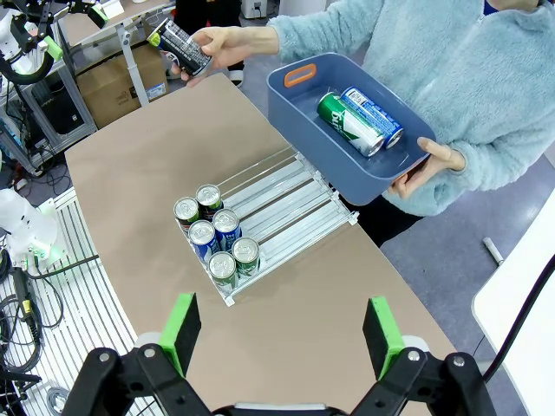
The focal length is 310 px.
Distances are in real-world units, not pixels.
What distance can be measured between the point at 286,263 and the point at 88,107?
1759 millimetres

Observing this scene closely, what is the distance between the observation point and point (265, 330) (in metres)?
0.65

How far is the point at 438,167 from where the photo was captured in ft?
1.59

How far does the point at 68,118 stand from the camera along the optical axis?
1.63 m

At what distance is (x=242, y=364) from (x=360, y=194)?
16.80 inches

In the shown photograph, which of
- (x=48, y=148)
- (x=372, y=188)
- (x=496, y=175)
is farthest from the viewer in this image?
(x=48, y=148)

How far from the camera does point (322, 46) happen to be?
0.60 metres

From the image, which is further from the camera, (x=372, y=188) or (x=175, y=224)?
(x=175, y=224)

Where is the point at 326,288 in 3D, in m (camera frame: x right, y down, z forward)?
(0.114, 0.166, 0.698)

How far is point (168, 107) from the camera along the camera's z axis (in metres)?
0.90

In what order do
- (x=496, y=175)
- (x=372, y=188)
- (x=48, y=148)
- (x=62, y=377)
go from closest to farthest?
(x=372, y=188)
(x=496, y=175)
(x=62, y=377)
(x=48, y=148)

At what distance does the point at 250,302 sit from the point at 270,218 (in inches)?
8.17

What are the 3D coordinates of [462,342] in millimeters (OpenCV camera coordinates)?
(1107, 757, 1523)

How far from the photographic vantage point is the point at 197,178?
0.80 m

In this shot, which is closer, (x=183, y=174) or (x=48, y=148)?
(x=183, y=174)

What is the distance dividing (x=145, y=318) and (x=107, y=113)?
172.2cm

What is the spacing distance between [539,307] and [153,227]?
1.16 meters

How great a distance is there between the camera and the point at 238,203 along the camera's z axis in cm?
77.2

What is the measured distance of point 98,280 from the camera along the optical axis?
0.79 meters

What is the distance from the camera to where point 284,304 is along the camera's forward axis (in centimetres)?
67.7

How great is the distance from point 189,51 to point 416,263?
1685 millimetres

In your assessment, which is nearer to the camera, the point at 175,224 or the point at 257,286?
the point at 257,286

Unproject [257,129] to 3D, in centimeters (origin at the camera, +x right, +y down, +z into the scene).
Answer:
(-5.7, -25.0, 88.4)
